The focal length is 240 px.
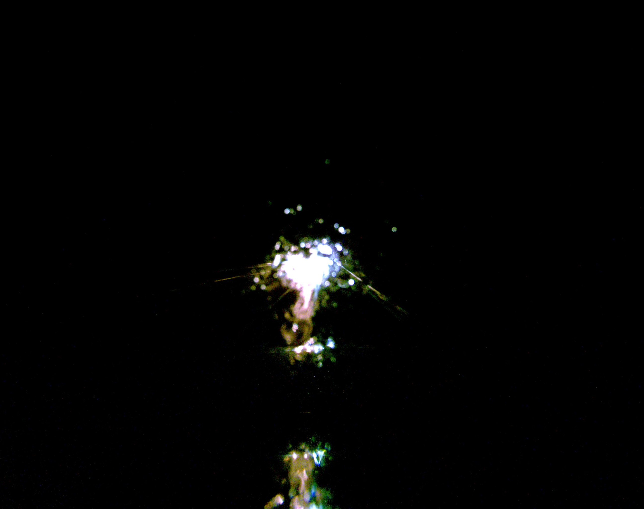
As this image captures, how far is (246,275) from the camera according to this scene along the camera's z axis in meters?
20.8

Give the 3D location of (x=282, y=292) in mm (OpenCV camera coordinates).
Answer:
(-1795, 1594, 9866)

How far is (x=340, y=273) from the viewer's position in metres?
57.9

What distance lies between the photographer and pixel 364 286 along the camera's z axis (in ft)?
38.1

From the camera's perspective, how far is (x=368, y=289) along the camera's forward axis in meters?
10.5

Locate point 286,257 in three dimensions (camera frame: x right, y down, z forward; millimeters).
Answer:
(-6875, 752, 41172)

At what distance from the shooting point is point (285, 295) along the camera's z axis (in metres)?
9.42

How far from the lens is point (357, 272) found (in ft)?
62.8

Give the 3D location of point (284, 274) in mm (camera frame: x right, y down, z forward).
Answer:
(-6139, 3018, 35265)

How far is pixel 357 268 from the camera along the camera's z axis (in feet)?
73.2

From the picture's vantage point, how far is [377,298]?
8467 mm

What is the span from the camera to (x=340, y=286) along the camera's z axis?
5758 centimetres

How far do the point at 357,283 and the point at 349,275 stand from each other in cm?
496

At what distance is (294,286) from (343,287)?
4608cm
